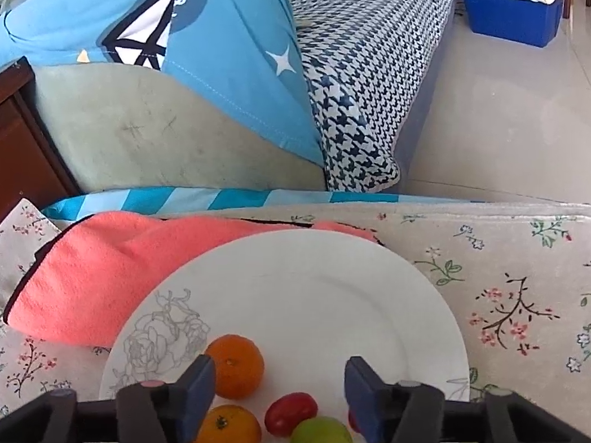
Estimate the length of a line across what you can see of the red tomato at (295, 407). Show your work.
Physical size: about 2.8 cm
Edge pixels: (267, 431), (311, 395)
Size in pixels = sqrt((311 - 267)^2 + (431 - 395)^2) = 57 px
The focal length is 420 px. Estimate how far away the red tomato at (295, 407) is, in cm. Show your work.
Distance = focal length * physical size / size in pixels = 420 * 2.8 / 57 = 20.6 cm
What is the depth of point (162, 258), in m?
0.296
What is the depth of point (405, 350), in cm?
21.4
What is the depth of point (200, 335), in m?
0.254
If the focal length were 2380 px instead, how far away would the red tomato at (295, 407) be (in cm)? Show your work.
Distance = focal length * physical size / size in pixels = 2380 * 2.8 / 57 = 116.9 cm
